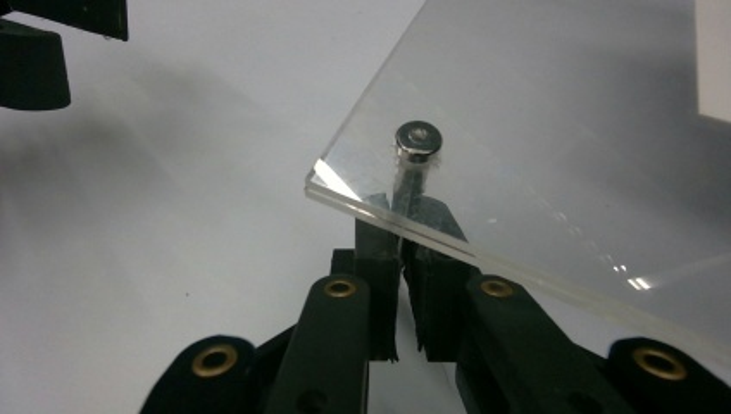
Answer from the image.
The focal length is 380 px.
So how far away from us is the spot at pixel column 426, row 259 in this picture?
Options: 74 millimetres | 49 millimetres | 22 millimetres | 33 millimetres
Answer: 74 millimetres
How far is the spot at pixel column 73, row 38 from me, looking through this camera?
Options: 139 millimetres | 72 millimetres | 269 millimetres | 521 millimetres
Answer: 269 millimetres
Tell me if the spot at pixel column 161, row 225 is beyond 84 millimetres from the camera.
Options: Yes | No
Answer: Yes
